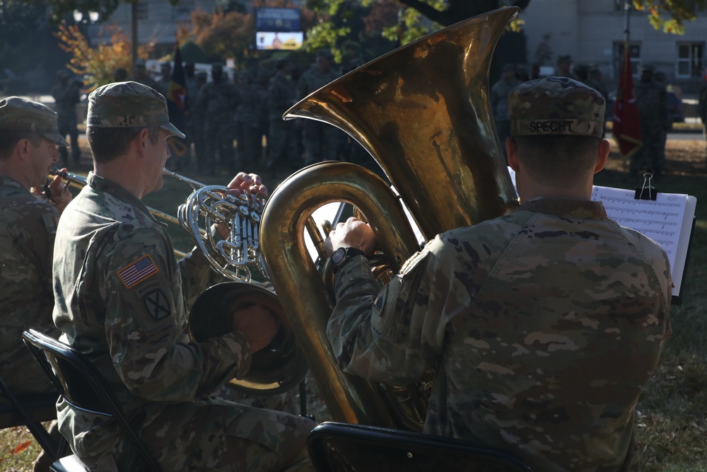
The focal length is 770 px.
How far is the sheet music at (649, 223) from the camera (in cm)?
261.9
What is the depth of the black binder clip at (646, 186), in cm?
264.5
